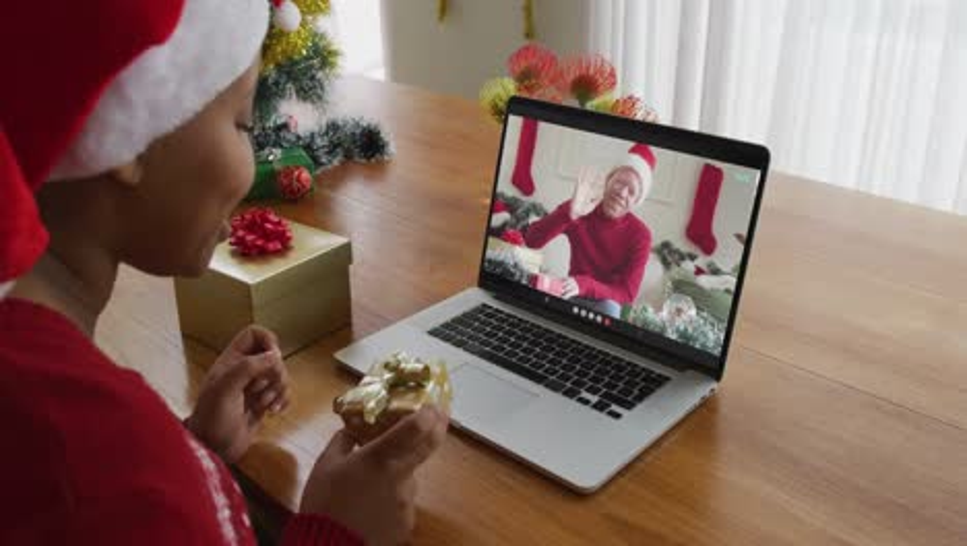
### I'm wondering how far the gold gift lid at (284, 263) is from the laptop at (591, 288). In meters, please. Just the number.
0.31

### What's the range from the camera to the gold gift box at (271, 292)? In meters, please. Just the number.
1.42

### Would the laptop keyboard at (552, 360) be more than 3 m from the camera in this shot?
no

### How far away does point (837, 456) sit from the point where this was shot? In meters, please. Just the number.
1.28

